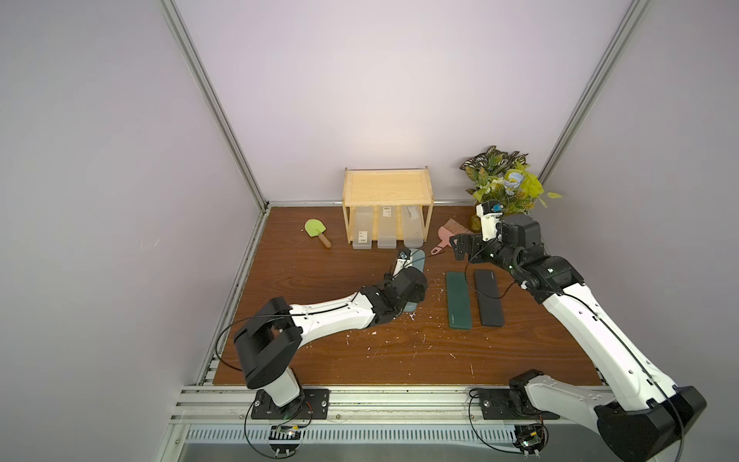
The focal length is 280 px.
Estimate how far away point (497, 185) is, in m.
0.961
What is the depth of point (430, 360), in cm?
82.3
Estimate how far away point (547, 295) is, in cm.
48.4
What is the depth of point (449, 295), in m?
0.930
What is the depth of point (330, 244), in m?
1.067
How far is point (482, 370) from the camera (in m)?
0.809
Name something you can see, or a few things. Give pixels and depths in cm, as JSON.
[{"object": "dark green pencil case", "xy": [458, 305], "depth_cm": 90.3}, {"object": "clear middle pencil case", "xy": [387, 216], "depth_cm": 113.4}, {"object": "clear rounded pencil case", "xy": [412, 216], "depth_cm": 114.6}]
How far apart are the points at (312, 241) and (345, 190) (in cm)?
27.6
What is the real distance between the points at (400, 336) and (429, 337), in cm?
8.9
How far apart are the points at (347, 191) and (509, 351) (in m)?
0.724
